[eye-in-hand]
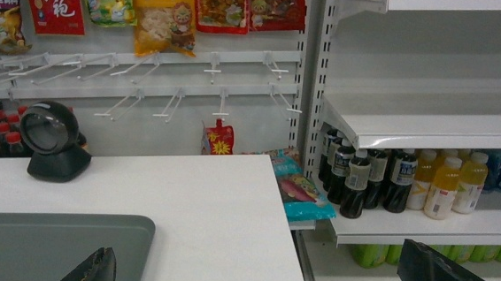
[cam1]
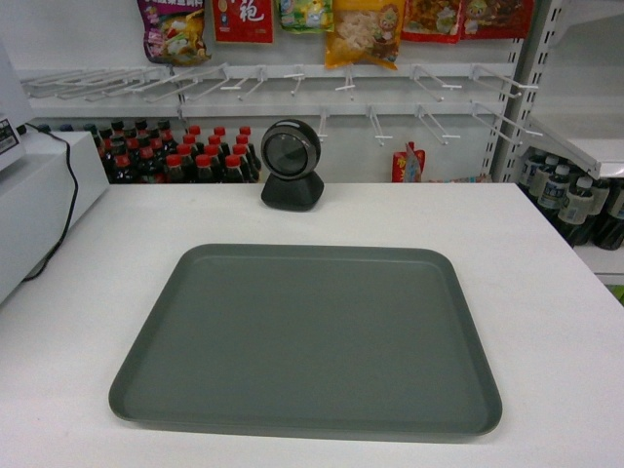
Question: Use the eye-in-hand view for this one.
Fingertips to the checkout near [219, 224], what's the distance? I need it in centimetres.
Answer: Close to 41.7 cm.

